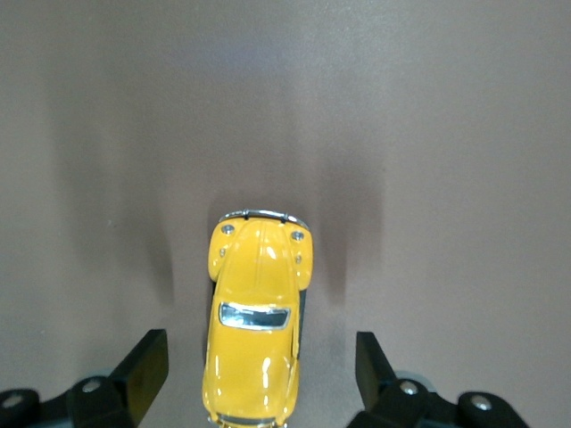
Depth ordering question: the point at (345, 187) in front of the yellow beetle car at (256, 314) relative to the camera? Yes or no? no
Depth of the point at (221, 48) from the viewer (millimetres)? approx. 155 mm
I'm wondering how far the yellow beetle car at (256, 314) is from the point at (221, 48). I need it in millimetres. approx. 118 mm
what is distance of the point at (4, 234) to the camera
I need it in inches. approx. 6.5 in
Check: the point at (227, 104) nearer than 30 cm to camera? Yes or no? yes
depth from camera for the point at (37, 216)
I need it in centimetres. approx. 16.4 cm
